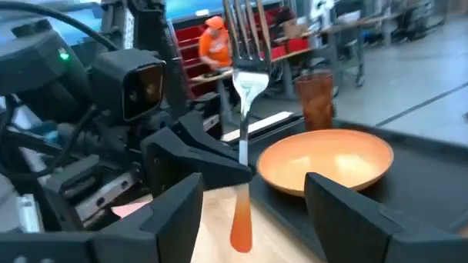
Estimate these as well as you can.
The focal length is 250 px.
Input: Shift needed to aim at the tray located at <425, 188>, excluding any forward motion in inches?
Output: Approximately 11.4 inches right and 5.8 inches down.
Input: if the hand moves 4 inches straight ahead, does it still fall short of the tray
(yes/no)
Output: yes
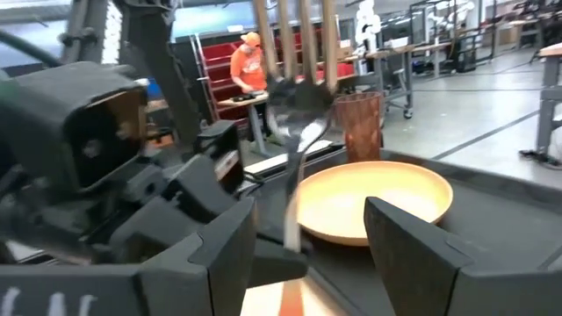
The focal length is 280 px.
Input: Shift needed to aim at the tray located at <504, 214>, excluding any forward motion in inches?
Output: Approximately 11.2 inches right and 5.7 inches down.
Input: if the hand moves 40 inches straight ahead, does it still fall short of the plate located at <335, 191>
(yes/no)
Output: no
